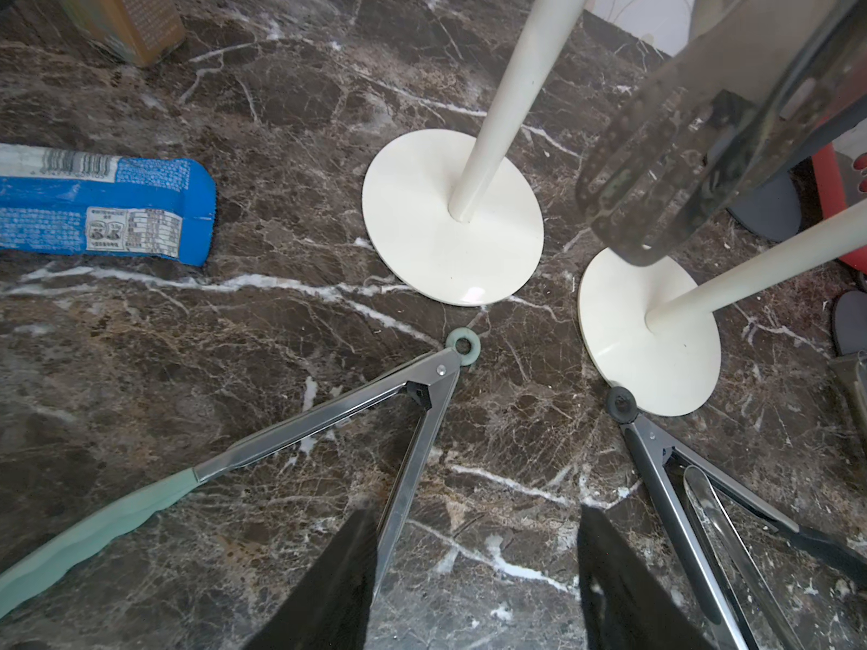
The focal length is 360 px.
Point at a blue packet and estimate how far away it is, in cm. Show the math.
Location: (63, 201)
Opposite edges: (82, 252), (89, 153)
Apparent size = √((89 − 82)² + (252 − 153)²) = 99 px
Actual size ≈ 5.1 cm
Depth = focal length × actual size ÷ apparent size = 360 × 5.1 ÷ 99 = 18.5 cm
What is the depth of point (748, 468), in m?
0.292
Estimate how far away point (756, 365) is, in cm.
32.9
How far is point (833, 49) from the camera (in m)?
0.113
